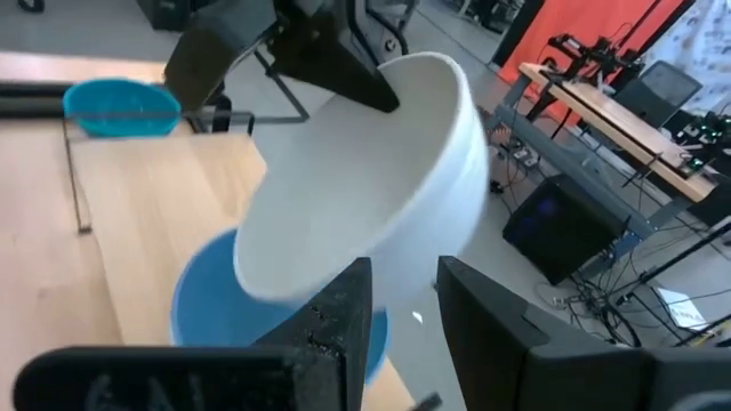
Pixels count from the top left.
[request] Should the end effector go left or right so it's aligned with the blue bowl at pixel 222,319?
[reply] left
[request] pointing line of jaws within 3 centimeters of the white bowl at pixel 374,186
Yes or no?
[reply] yes
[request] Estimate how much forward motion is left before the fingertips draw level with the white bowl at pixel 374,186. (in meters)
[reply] 0.130 meters
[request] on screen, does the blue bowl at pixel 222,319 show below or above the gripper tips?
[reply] below
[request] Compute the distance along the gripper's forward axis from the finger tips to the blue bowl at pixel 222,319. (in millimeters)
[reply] 126 millimeters
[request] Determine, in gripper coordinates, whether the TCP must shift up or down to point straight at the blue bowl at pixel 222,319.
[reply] down
